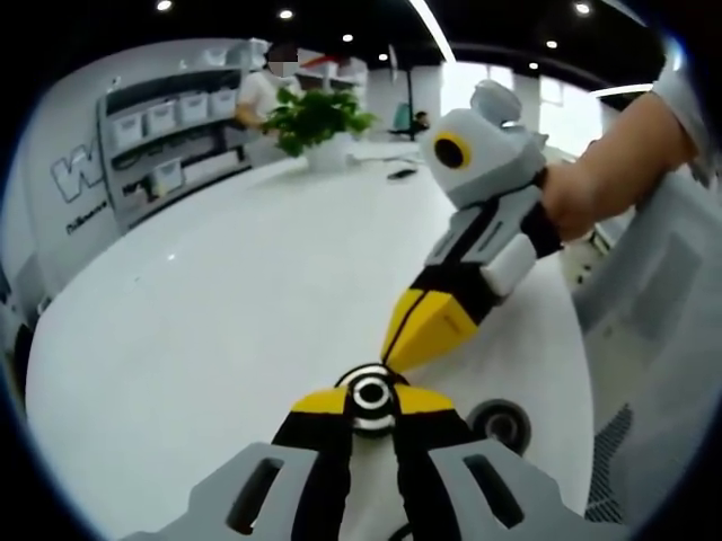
At what distance from the camera does the point at (512, 407) appear?
1. 10.2 centimetres
2. 5.9 centimetres
1. 10.2 centimetres
Please tell me the depth of the point at (188, 308) as seen from the camera.
1. 21.1 centimetres
2. 7.9 centimetres
3. 12.9 centimetres
4. 4.8 centimetres
1. 21.1 centimetres
So which is further, the point at (535, 335) or the point at (343, 72)?
1. the point at (343, 72)
2. the point at (535, 335)
1. the point at (343, 72)
Measure the point at (188, 308) to the point at (343, 72), straight line.
1. 429.4 centimetres
2. 263.2 centimetres
1. 429.4 centimetres
How far into the scene is the point at (281, 404), counting from the camera?
1. 13.3 centimetres
2. 7.5 centimetres
1. 13.3 centimetres
Give me the range from the camera to the point at (551, 298).
1. 4.1 centimetres
2. 19.5 centimetres
3. 8.9 centimetres
2. 19.5 centimetres
The point at (548, 351) is how far from the camera?
1. 5.8 centimetres
2. 9.3 centimetres
3. 14.7 centimetres
3. 14.7 centimetres
How far is the point at (535, 335) located from the point at (512, 407)?
1. 5.6 centimetres
2. 8.8 centimetres
3. 13.9 centimetres
2. 8.8 centimetres
